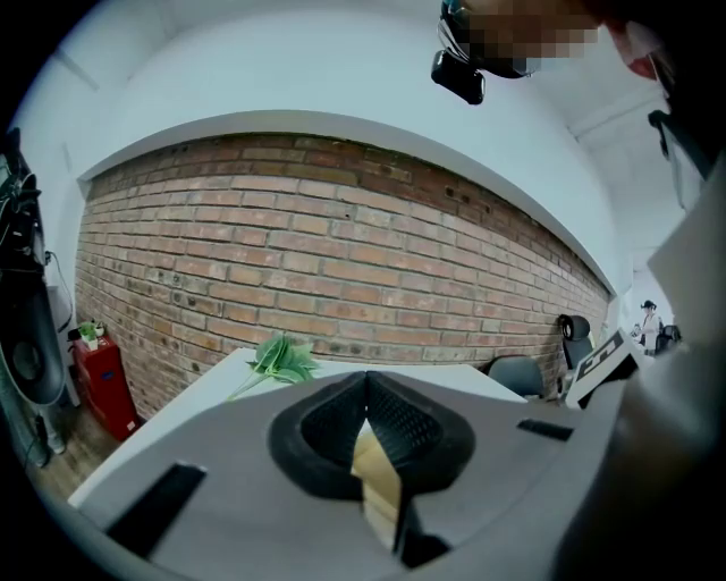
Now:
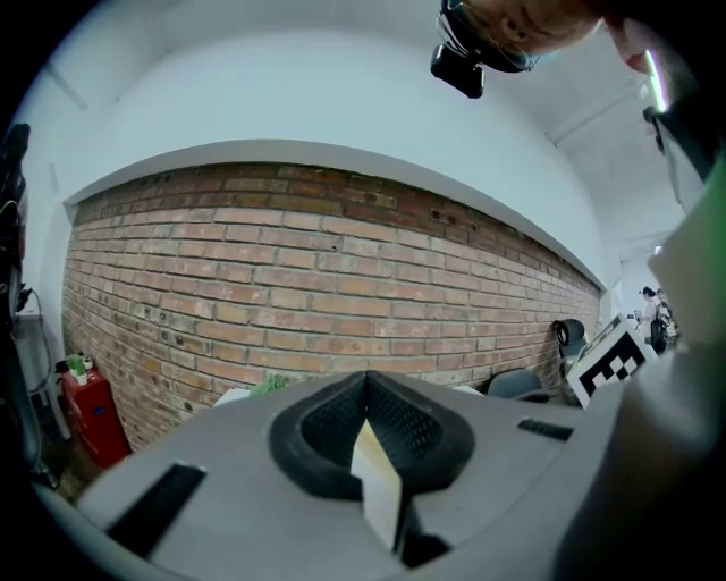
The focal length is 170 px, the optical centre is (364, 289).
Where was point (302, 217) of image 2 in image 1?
[317, 185]
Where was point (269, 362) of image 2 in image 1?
[278, 323]
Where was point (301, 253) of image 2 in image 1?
[315, 220]
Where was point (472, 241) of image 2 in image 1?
[484, 221]
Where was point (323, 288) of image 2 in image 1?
[335, 254]
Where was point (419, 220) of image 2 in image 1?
[432, 196]
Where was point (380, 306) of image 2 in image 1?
[389, 276]
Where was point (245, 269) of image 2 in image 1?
[260, 233]
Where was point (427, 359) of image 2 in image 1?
[431, 332]
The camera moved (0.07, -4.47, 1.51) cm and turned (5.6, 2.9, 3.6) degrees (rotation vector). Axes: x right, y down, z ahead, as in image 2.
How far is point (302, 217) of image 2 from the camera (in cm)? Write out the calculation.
Same point in image 1: (317, 185)
Lens distortion: too large to triangulate
Estimated depth ≈ 46.4 cm
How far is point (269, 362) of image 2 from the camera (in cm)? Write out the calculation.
Same point in image 1: (278, 323)
Lens distortion: too large to triangulate
Estimated depth ≈ 42.2 cm
